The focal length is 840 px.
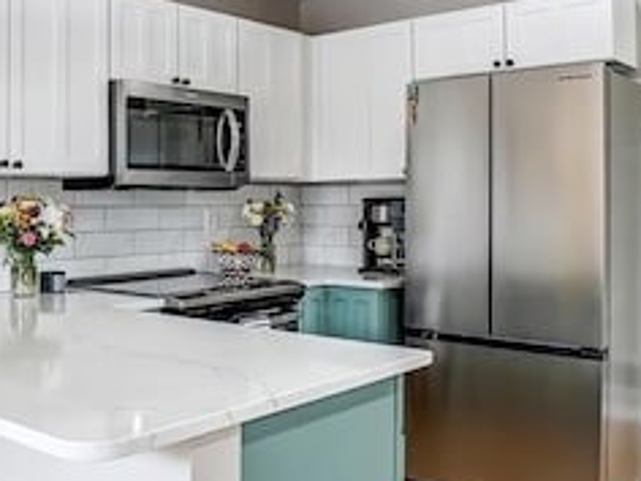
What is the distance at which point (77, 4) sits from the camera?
3150mm

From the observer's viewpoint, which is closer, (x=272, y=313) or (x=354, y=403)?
(x=354, y=403)

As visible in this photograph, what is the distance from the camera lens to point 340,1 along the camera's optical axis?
15.5 ft

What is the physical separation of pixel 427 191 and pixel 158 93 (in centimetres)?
121

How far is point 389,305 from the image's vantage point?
12.6 ft

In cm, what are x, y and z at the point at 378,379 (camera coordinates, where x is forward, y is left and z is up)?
(187, -12, -31)

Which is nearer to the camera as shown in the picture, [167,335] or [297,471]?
[297,471]

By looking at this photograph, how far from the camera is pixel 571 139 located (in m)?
3.28

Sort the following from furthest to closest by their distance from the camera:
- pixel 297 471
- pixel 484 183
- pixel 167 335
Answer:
pixel 484 183 > pixel 167 335 > pixel 297 471

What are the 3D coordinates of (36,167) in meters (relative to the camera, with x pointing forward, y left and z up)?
(3.02, 1.06, 0.27)

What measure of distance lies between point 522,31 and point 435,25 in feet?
1.35

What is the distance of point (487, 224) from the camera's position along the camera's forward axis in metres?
3.47

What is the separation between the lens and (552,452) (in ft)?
11.1

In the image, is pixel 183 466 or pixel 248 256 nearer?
pixel 183 466

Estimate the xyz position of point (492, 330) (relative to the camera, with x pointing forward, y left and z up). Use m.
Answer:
(3.47, -0.69, -0.36)

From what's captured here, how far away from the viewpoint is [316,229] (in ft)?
15.6

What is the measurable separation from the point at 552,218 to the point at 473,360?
2.19 ft

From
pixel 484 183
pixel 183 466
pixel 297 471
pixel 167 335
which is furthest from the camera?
pixel 484 183

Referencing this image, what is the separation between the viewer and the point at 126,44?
335cm

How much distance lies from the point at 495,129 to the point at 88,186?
169 centimetres

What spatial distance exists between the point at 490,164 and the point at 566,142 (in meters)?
0.31

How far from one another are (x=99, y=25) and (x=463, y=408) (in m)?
2.16

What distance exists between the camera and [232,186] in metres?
3.76
